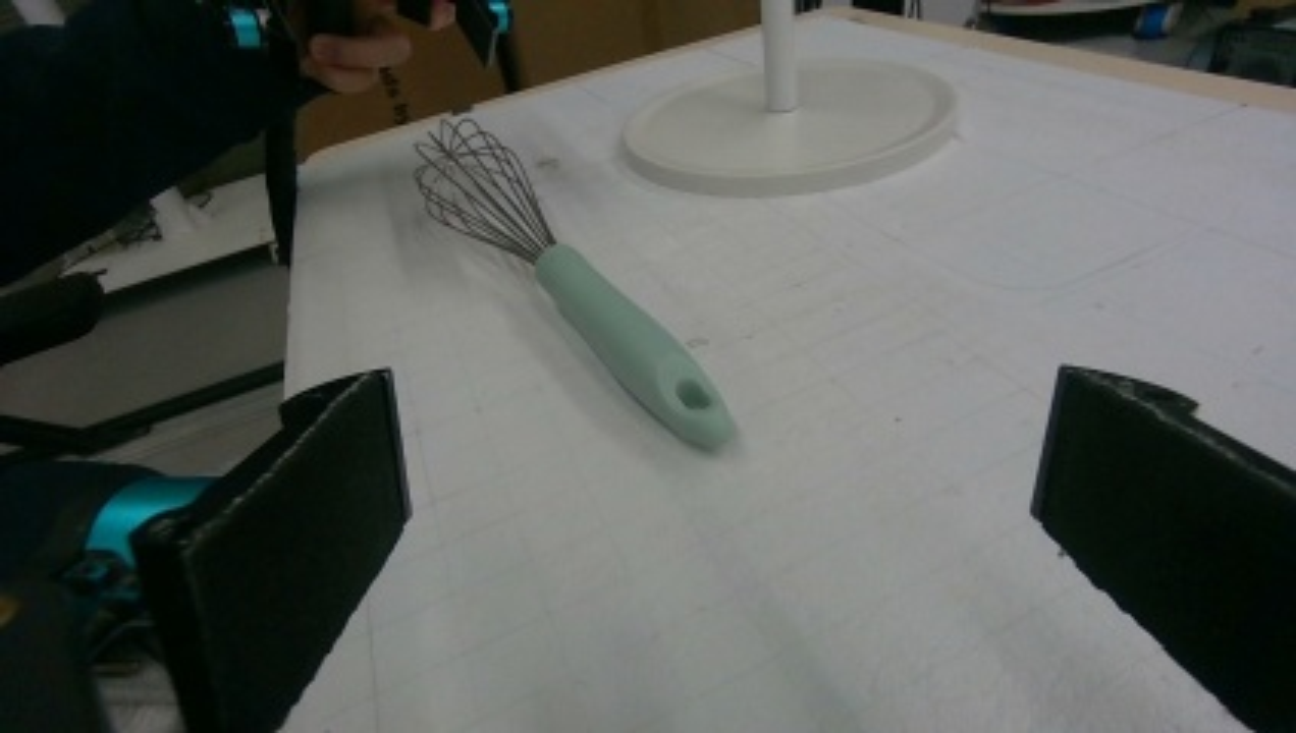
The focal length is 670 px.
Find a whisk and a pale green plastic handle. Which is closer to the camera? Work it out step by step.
Whisk: pixel (475, 184), depth ≈ 43.4 cm
Pale green plastic handle: pixel (640, 352), depth ≈ 22.8 cm
Compare the depths: 22.8 < 43.4
Closer to the camera: pale green plastic handle
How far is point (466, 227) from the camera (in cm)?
38.6
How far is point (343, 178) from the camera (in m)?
0.486
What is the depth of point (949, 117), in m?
0.371
